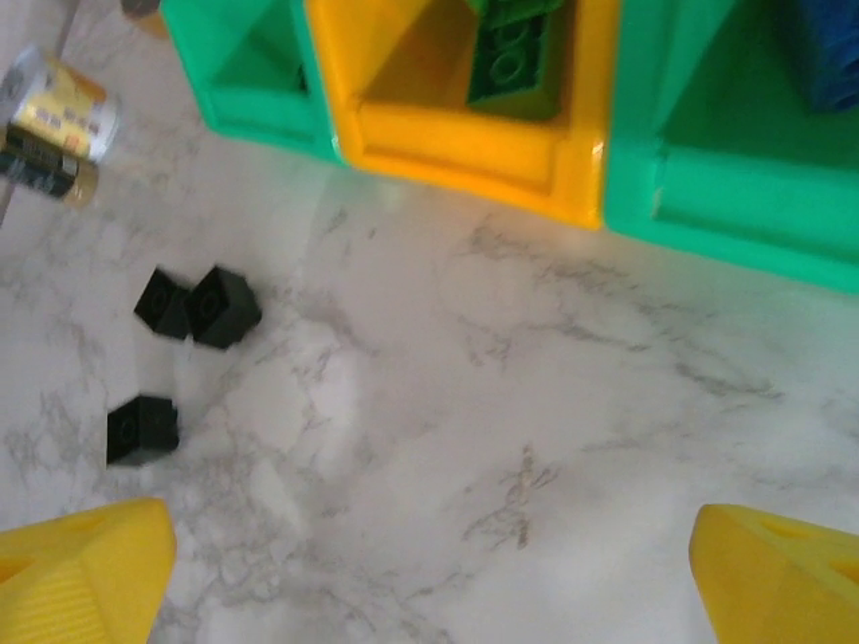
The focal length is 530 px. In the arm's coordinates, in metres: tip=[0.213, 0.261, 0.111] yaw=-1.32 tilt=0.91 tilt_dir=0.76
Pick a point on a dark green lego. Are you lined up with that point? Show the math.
Dark green lego: at (517, 73)
Where the gripper would land if it went straight down: (593, 521)
Gap right in the image ~ -0.003 m
Gap up in the image ~ 0.160 m
Image right, in the arm's axes = (cos(yaw), sin(yaw)) = (cos(-1.32), sin(-1.32)) = (0.248, -0.969)
Image up, in the arm's axes = (-sin(yaw), cos(yaw)) = (0.969, 0.248)
Move = gap right * image right + gap up * image up = -0.003 * (0.248, -0.969) + 0.160 * (0.969, 0.248) = (0.154, 0.043) m
Target = tip + move = (0.213, 0.261) + (0.154, 0.043) = (0.367, 0.304) m
Length of the move = sqrt(0.154**2 + 0.043**2) = 0.160 m
Lined up (within 0.02 m)? 0.160 >= 0.02, so no
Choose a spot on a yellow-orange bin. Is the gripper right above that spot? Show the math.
Yellow-orange bin: at (395, 57)
Where the gripper would land if it went straight down: (593, 521)
Gap right in the image ~ -0.053 m
Gap up in the image ~ 0.186 m
Image right, in the arm's axes = (cos(yaw), sin(yaw)) = (cos(-1.32), sin(-1.32)) = (0.248, -0.969)
Image up, in the arm's axes = (-sin(yaw), cos(yaw)) = (0.969, 0.248)
Move = gap right * image right + gap up * image up = -0.053 * (0.248, -0.969) + 0.186 * (0.969, 0.248) = (0.167, 0.097) m
Target = tip + move = (0.213, 0.261) + (0.167, 0.097) = (0.380, 0.358) m
Length of the move = sqrt(0.167**2 + 0.097**2) = 0.193 m
Lined up (within 0.02 m)? 0.193 >= 0.02, so no
